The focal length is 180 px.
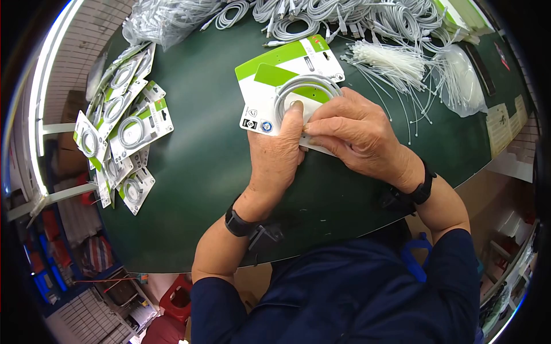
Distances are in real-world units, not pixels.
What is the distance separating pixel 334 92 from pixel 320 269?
0.263 meters

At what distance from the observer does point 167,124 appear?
34.6cm

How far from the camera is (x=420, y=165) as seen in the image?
19.4 centimetres

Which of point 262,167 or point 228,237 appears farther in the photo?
point 228,237

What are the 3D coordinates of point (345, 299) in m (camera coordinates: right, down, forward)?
(0.091, 0.154, 0.177)

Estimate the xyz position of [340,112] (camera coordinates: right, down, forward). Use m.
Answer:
(0.070, -0.073, 0.172)

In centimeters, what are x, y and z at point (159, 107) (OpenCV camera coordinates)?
(-27.8, -17.5, 33.4)

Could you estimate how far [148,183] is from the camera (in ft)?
1.289

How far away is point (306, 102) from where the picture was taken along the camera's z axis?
216mm

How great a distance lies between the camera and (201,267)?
288 millimetres

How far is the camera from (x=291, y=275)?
0.910 ft

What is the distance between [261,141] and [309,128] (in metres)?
0.060

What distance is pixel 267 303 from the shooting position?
0.663 ft

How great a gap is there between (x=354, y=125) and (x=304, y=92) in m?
0.097

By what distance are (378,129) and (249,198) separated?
0.578 feet

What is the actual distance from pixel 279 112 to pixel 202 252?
0.270 metres

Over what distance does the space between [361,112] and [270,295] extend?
296 millimetres

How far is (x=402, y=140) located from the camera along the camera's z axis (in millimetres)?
258

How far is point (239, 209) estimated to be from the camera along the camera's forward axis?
24.3 cm
